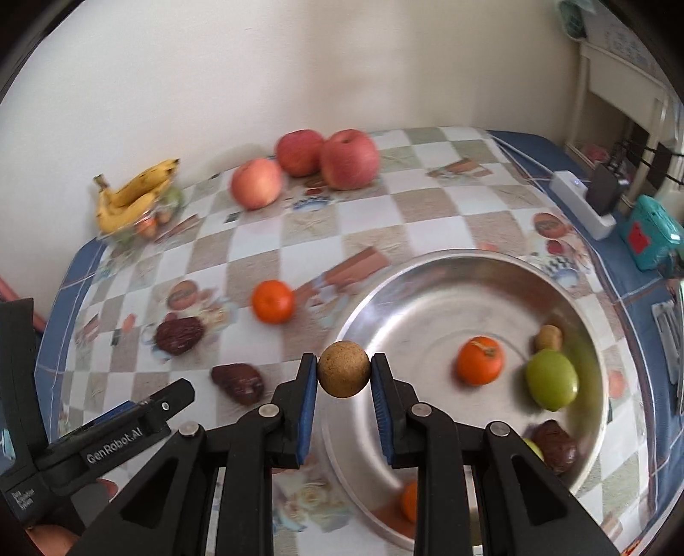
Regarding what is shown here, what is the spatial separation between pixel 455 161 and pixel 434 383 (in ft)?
1.04

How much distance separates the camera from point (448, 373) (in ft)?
0.61

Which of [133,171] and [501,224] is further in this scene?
[133,171]

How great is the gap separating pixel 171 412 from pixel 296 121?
0.44 m

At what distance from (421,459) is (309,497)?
143 millimetres

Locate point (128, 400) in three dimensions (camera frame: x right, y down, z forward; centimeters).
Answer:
(-24.5, 12.3, 21.0)

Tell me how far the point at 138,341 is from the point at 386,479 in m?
0.31

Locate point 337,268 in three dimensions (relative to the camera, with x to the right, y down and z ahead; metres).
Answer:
(-0.003, -0.024, 0.249)

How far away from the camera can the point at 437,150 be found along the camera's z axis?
34.1 centimetres

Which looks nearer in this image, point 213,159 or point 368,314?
point 368,314

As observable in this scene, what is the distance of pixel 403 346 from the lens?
20.2cm

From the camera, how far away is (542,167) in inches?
11.47

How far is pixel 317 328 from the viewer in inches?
8.85

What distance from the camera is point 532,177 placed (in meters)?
0.29

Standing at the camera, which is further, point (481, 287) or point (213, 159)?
point (213, 159)

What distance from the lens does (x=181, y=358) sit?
9.10 inches

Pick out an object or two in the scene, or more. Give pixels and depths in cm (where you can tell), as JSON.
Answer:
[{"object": "dark brown fruit", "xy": [554, 445]}, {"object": "small tan fruit", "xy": [548, 337], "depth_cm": 16.1}, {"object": "green fruit", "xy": [552, 379], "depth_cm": 13.6}, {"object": "metal bowl", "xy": [428, 291], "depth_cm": 21.2}, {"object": "small round brown fruit", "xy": [343, 374], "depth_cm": 11.1}, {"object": "white power strip", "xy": [582, 205]}]

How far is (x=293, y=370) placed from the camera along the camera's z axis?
0.683ft
